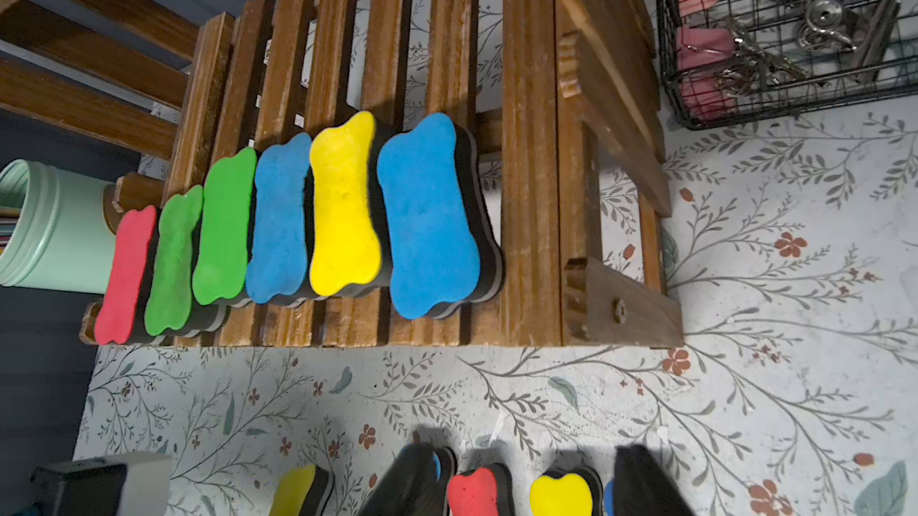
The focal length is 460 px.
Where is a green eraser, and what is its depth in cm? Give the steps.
Position in the image: (230, 183)
Edge pixels: (216, 301), (236, 154)
Span in pixels = √((236 - 216)² + (301 - 154)²) = 148 px
Real span ≈ 7.0 cm
Depth = focal length × real span / span in pixels = 460 × 7.0 / 148 = 21.8 cm
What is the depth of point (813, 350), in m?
0.249
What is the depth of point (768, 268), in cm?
26.8
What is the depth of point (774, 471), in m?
0.243
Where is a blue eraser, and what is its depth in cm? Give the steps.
Position in the image: (280, 240)
Edge pixels: (276, 297), (280, 144)
Span in pixels = √((280 - 276)² + (297 - 144)²) = 153 px
Real span ≈ 7.0 cm
Depth = focal length × real span / span in pixels = 460 × 7.0 / 153 = 21.0 cm
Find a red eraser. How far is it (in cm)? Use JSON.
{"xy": [117, 319], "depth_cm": 24.7}
